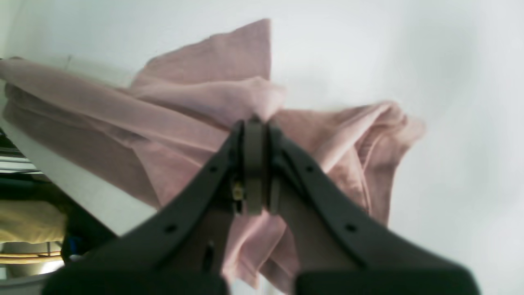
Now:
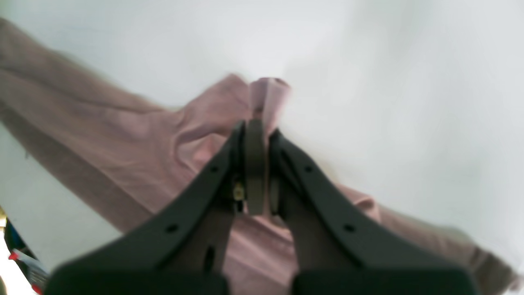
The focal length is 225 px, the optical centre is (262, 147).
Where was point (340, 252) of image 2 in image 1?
on the gripper
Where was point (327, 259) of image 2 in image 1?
on the gripper
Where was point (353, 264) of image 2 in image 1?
on the gripper
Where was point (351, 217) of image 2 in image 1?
on the gripper
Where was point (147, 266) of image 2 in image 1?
on the gripper
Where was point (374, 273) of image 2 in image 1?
on the gripper
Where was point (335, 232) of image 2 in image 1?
on the gripper
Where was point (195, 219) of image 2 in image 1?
on the gripper
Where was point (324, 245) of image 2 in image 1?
on the gripper
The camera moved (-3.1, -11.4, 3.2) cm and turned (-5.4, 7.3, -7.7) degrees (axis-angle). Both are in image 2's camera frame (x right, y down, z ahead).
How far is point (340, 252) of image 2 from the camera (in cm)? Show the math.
Match in image 1: it moves with the camera, so can't triangulate
Depth ≈ 5.5 cm
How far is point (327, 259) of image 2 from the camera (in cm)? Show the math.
Match in image 1: it moves with the camera, so can't triangulate
Depth ≈ 6.3 cm
